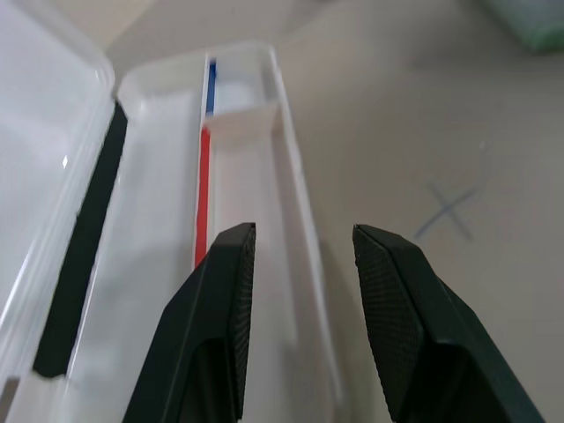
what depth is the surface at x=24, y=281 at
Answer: 113 mm
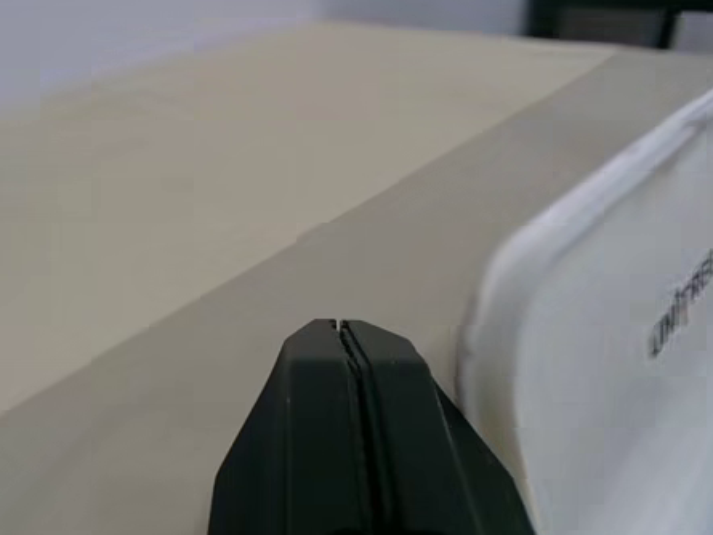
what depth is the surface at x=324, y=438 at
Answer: 63 mm
